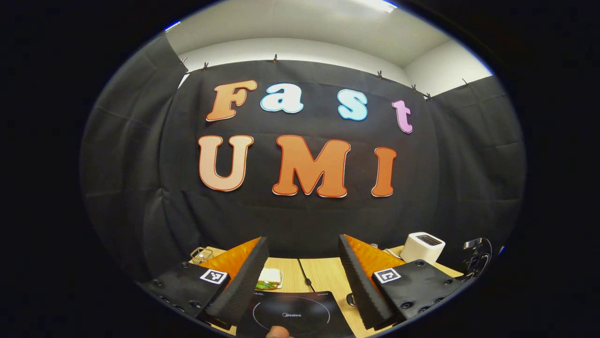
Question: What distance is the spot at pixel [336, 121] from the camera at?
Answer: ~69.6 cm

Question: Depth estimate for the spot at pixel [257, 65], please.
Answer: ~73.3 cm

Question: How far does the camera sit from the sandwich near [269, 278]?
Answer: ~40.3 cm

